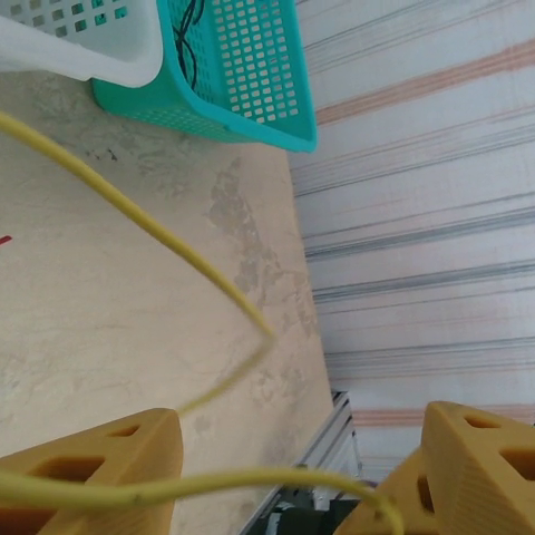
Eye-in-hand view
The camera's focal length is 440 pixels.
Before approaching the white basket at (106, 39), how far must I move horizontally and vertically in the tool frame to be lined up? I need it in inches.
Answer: left: 4.6 in, then up: 3.2 in
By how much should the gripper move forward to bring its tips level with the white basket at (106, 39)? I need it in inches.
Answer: 8.8 in
